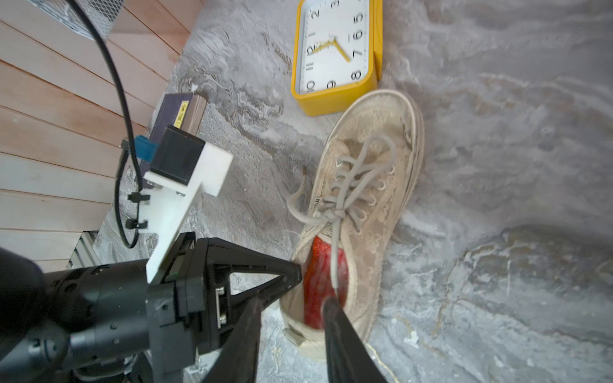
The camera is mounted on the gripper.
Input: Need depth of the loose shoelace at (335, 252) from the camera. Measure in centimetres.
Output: approx. 16.5 cm
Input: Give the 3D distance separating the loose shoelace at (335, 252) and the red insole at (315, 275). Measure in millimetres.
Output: approx. 31 mm
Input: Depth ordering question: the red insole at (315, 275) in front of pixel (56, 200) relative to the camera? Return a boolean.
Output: true
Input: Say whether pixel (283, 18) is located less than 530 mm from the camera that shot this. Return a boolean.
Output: true
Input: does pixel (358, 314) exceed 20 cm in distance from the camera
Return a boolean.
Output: false
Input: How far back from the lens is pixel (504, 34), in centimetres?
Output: approx. 21.5 cm
